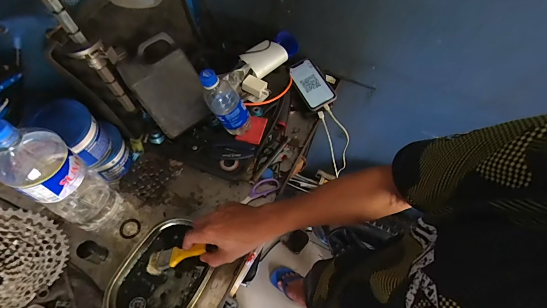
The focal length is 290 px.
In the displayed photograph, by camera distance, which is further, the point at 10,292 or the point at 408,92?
the point at 408,92

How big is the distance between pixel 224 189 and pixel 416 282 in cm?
45.3

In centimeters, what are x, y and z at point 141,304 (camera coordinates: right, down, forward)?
(-19.1, 21.8, 42.3)

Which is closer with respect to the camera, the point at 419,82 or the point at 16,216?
the point at 16,216

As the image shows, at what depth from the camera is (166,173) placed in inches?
25.93

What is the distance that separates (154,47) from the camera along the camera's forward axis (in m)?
0.66

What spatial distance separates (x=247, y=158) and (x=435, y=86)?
1.659 ft

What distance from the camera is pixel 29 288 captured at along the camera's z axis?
1.660 feet

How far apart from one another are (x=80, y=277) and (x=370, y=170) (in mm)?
558

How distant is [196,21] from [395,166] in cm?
69.4

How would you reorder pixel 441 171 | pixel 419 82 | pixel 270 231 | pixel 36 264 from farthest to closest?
pixel 419 82 → pixel 36 264 → pixel 270 231 → pixel 441 171

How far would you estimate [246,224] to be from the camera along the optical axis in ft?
1.48

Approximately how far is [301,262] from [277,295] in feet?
0.59

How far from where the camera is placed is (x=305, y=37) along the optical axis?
78.7 cm

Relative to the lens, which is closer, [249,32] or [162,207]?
[162,207]

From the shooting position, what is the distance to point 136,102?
2.039ft

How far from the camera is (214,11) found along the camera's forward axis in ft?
2.72

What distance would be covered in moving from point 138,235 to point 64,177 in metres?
0.22

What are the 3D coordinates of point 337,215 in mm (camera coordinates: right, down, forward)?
(101, 97, 460)

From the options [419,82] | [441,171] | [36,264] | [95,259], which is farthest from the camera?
[419,82]

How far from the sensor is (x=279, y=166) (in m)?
0.69

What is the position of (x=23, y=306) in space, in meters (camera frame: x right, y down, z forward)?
(-0.436, 0.266, 0.510)

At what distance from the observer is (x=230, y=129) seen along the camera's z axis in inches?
24.72
